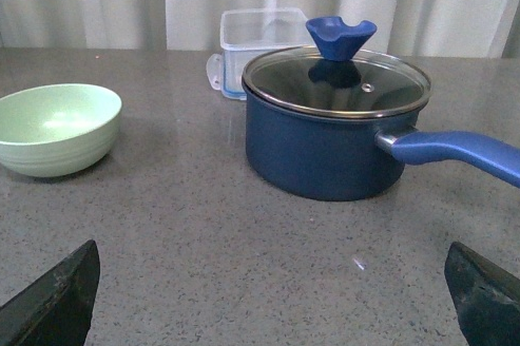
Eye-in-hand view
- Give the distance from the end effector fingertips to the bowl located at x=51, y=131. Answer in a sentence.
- I estimate 421 millimeters.
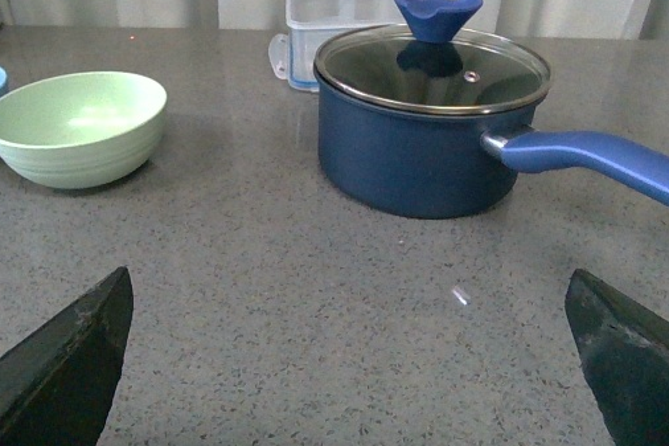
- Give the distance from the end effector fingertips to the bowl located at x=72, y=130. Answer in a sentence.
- I estimate 421 millimeters.
